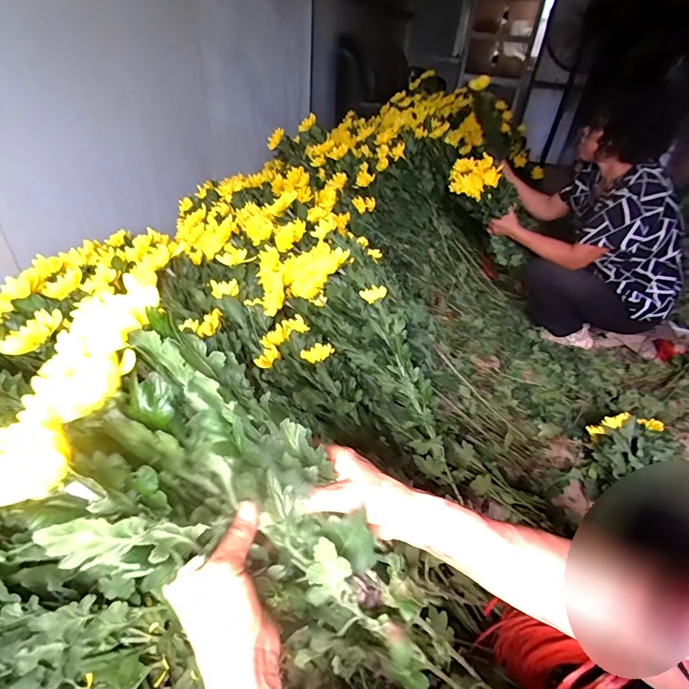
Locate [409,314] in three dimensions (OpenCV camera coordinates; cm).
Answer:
(15.3, -6.9, 97.0)

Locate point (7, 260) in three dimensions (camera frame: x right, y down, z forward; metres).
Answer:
(-0.842, -0.210, 1.035)

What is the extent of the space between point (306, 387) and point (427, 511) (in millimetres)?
404

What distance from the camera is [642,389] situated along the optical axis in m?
1.42

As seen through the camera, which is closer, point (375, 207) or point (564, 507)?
point (564, 507)

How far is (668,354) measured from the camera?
1578 mm

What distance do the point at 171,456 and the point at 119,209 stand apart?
1.31 meters

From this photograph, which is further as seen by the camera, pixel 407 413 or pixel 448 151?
pixel 448 151

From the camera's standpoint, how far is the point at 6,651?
443mm

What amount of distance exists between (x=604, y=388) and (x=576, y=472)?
434 millimetres

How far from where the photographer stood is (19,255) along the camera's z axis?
106.1cm

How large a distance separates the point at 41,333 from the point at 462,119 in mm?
2616

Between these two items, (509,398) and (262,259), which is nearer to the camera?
(262,259)

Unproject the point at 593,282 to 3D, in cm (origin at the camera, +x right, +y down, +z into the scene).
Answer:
(82.7, -20.7, 137.7)

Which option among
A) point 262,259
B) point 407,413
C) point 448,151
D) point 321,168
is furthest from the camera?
point 448,151

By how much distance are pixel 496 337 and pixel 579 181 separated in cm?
61.6

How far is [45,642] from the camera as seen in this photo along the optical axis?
47.2 cm

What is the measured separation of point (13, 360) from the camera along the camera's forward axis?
0.52 metres

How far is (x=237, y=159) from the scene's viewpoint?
191.2 centimetres

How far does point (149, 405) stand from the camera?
304 millimetres

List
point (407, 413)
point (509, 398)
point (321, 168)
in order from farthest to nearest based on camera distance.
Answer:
point (321, 168) → point (509, 398) → point (407, 413)

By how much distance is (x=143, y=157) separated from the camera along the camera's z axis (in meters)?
1.43

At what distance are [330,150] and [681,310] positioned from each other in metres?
1.70
